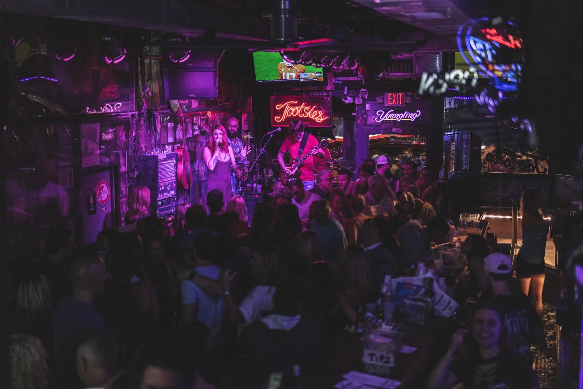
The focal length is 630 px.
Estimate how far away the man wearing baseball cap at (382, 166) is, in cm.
1160.2
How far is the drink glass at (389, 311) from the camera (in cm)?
453.1
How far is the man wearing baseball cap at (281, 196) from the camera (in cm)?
739.1
